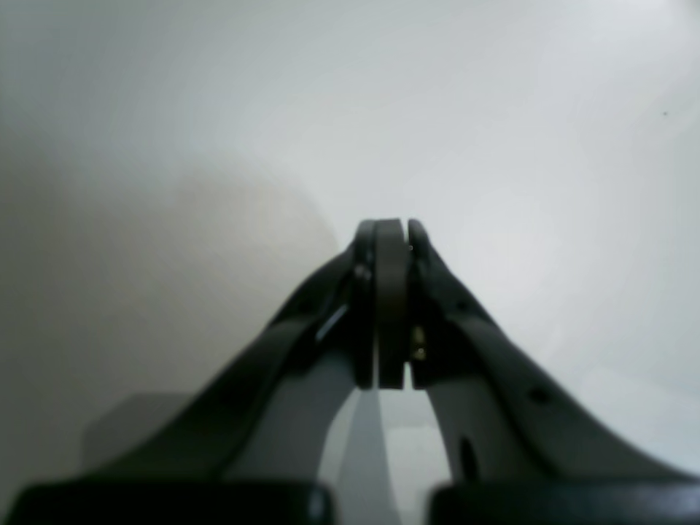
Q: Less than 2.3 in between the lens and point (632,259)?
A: no
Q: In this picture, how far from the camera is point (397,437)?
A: 131 mm
